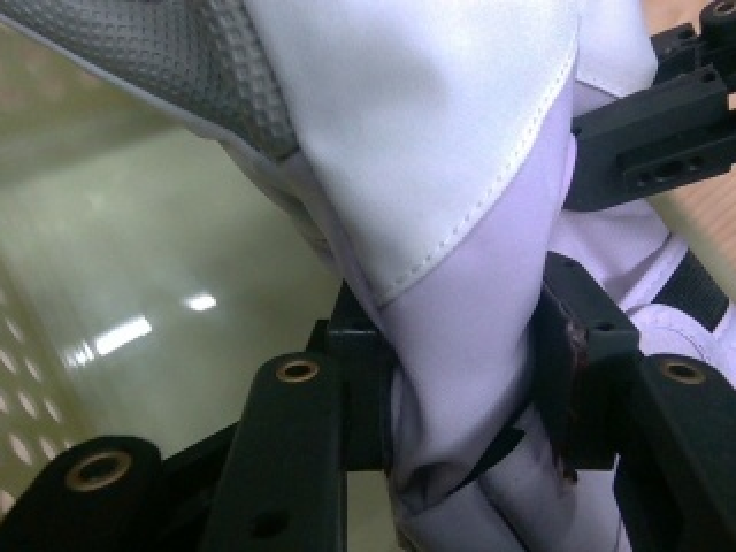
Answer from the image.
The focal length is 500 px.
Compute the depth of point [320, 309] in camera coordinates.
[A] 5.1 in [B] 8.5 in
B

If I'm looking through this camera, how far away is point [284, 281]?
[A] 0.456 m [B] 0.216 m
B

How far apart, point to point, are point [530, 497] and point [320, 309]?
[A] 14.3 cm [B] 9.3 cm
A

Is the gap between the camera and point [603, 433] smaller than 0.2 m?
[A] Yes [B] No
A

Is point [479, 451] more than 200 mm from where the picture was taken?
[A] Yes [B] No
B

